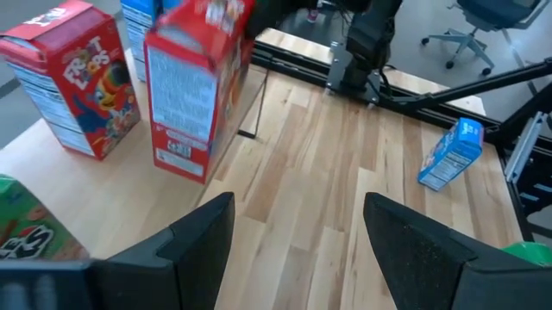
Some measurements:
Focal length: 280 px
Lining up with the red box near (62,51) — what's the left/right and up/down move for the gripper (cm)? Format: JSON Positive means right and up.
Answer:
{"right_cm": -16.5, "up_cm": 5.9}
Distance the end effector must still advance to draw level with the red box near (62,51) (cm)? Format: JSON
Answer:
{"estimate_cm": 11.6}
